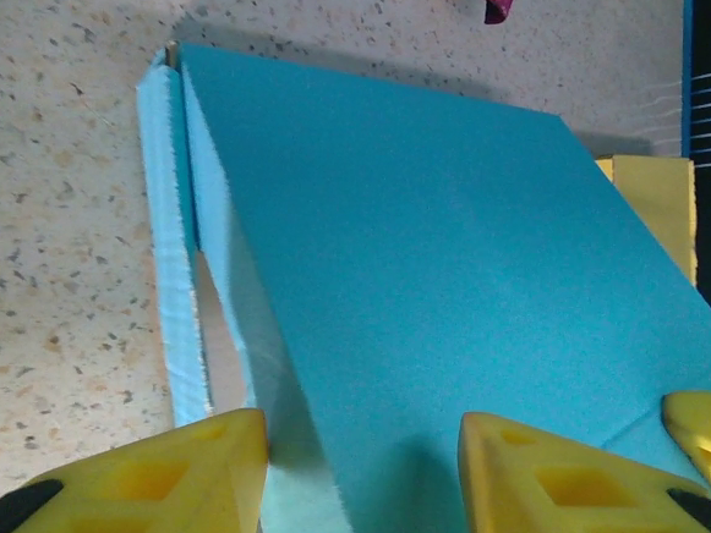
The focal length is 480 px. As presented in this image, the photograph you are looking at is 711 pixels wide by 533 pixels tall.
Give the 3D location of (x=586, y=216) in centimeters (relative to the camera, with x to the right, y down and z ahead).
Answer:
(9.3, -2.0, 18.9)

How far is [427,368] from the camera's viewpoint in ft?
0.36

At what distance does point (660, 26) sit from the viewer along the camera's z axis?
18.52 inches

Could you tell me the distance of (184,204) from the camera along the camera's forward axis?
12.2 centimetres

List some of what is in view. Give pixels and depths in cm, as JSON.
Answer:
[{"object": "box", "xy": [430, 238], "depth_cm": 13.5}]

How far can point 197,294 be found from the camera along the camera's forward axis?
0.12 meters

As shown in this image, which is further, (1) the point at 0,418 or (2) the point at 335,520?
(1) the point at 0,418

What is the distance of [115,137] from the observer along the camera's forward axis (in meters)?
0.13

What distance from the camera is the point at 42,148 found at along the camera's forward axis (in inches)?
4.70

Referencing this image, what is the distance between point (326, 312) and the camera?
0.344ft

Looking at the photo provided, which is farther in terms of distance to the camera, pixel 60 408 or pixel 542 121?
pixel 542 121

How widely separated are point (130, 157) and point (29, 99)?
1.04 inches

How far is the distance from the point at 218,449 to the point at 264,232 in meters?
0.05

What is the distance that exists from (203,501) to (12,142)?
10.4 cm

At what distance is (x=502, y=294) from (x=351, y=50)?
0.12 m

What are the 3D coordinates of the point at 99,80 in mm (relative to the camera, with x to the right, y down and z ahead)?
(-70, -51, 128)

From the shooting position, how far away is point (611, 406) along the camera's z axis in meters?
0.13

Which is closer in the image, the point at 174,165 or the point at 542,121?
the point at 174,165
